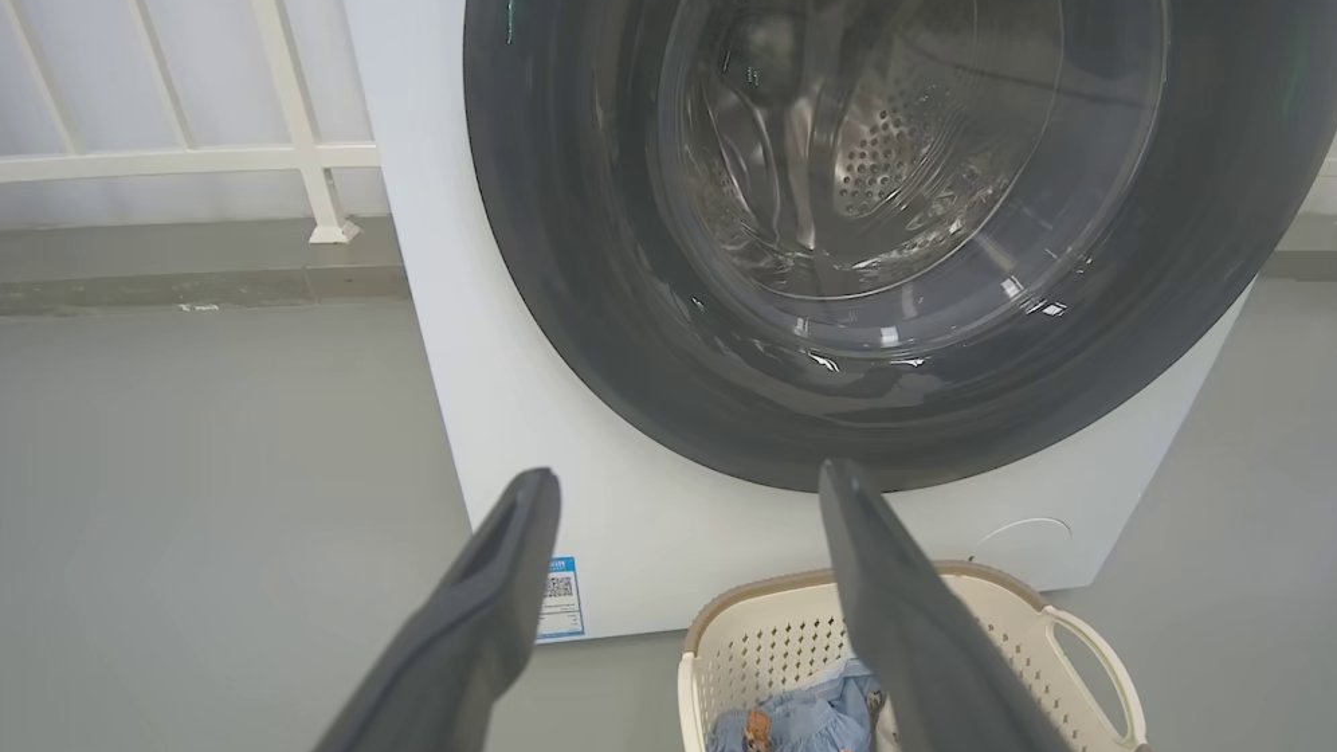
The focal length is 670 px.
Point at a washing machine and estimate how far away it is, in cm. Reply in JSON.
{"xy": [849, 159], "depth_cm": 44.6}
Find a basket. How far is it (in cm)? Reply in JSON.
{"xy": [765, 638], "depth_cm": 52.3}
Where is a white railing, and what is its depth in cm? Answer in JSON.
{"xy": [306, 155], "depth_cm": 105.0}
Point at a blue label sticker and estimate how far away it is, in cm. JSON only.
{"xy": [568, 625], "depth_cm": 56.9}
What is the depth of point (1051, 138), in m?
0.424
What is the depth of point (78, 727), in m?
0.521
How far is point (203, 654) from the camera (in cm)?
58.5
